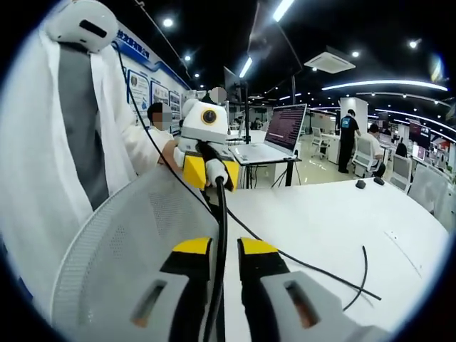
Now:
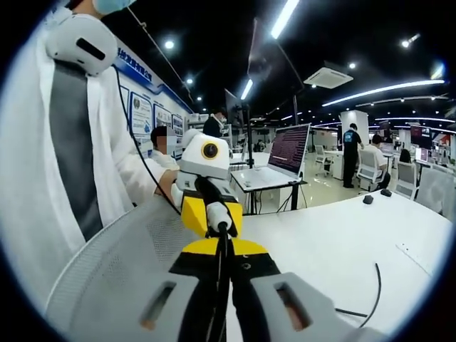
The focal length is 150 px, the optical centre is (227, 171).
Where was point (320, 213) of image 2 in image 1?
[313, 191]
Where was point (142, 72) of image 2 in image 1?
[140, 50]
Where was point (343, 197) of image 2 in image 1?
[337, 179]
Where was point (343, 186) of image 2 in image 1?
[338, 170]
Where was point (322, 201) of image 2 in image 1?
[316, 182]
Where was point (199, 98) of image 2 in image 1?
[196, 75]
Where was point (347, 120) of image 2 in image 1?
[346, 106]
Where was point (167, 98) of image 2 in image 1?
[165, 75]
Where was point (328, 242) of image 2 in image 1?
[320, 219]
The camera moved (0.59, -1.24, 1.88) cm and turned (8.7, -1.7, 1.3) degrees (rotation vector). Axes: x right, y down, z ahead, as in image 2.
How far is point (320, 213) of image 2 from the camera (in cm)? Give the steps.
Match in image 1: (313, 191)
Lens distortion: too large to triangulate
Depth ≈ 56.8 cm
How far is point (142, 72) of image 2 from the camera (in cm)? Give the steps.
Match in image 1: (140, 50)
Lens distortion: too large to triangulate
Depth ≈ 190.7 cm
